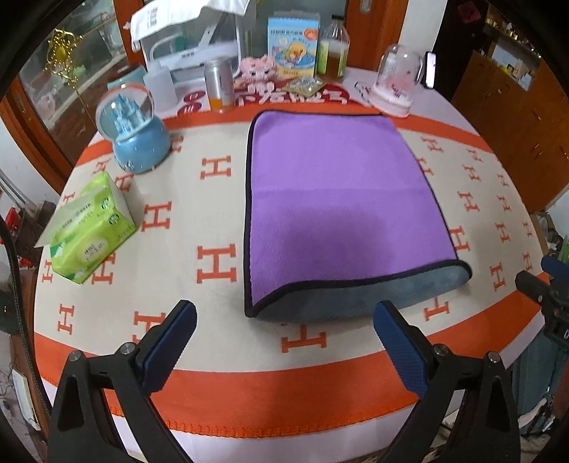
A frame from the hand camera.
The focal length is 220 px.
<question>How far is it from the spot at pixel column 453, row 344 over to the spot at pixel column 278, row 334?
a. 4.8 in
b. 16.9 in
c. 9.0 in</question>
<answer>c</answer>
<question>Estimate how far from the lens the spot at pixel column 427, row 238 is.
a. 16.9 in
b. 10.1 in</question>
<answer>b</answer>
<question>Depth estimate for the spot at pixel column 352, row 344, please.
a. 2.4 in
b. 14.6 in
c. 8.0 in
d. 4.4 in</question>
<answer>c</answer>
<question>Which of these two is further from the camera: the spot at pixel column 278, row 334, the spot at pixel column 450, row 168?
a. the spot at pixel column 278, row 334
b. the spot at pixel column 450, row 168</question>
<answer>b</answer>
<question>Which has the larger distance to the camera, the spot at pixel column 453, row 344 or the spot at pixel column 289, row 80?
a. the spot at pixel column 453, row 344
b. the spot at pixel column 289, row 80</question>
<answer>b</answer>
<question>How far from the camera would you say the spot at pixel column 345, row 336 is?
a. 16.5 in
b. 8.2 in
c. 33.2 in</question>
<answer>b</answer>
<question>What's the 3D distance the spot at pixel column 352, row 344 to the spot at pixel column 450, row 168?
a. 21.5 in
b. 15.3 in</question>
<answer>b</answer>
